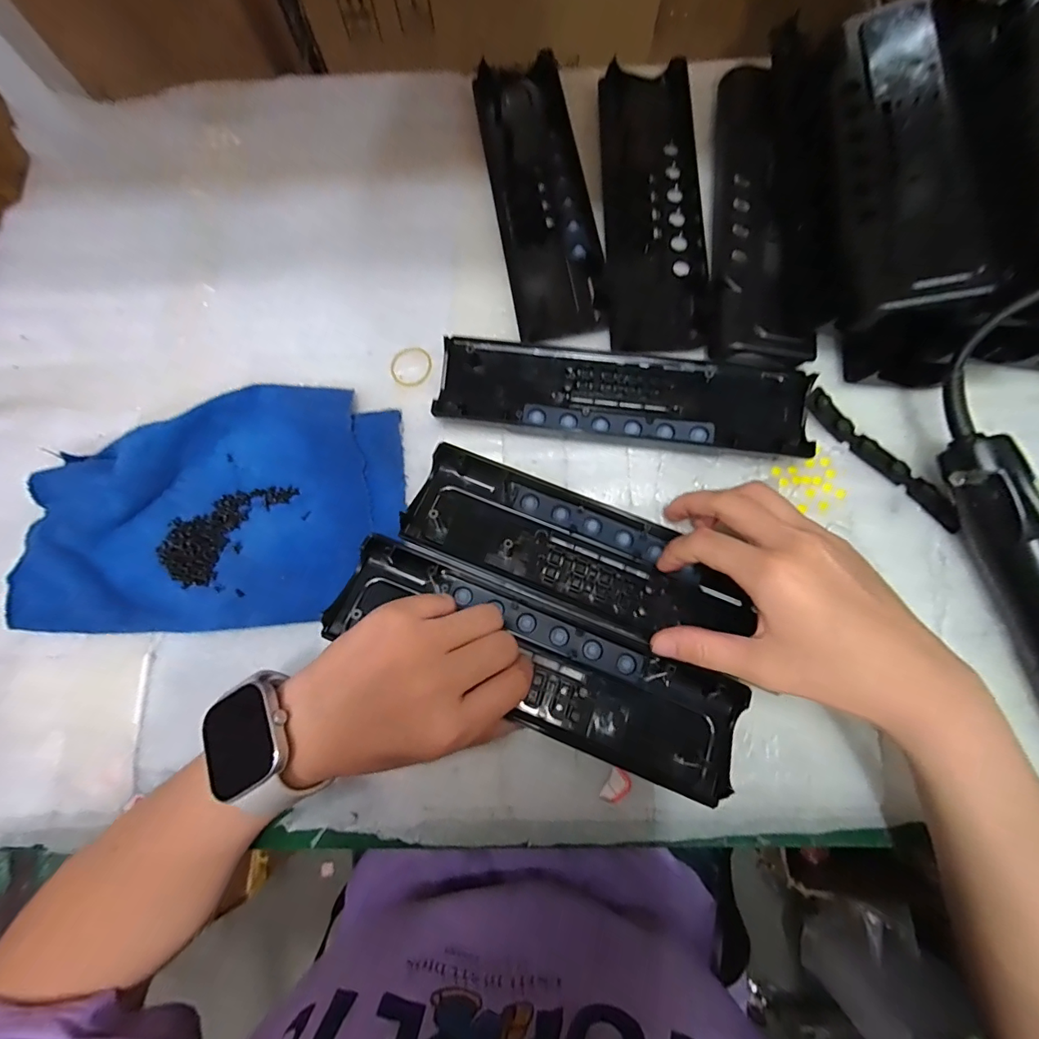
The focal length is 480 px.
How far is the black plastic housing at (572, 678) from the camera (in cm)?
29.0
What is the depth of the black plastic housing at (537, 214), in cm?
36.6
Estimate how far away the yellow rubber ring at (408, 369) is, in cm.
34.7
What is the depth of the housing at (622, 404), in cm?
32.9
